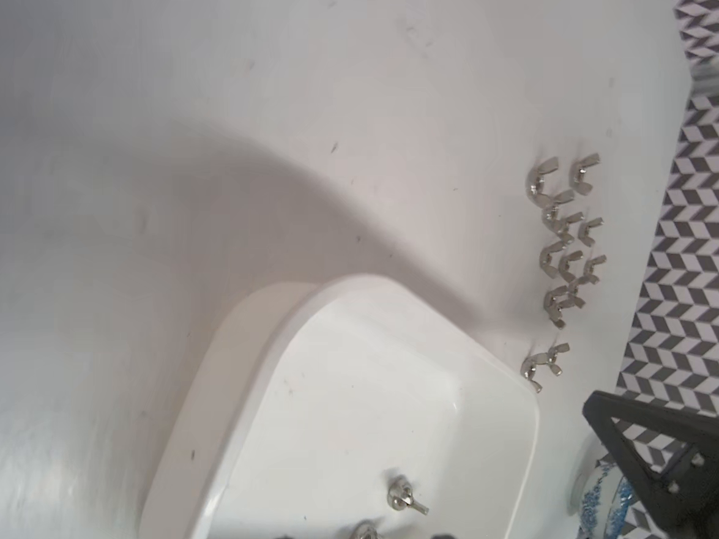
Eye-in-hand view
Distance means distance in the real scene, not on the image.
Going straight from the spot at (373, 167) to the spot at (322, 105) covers 46 mm.
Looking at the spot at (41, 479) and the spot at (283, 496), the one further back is the spot at (283, 496).
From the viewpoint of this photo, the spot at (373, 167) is 244 mm away.
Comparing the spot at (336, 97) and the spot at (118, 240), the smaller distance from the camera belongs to the spot at (118, 240).
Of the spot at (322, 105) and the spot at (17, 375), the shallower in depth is the spot at (17, 375).
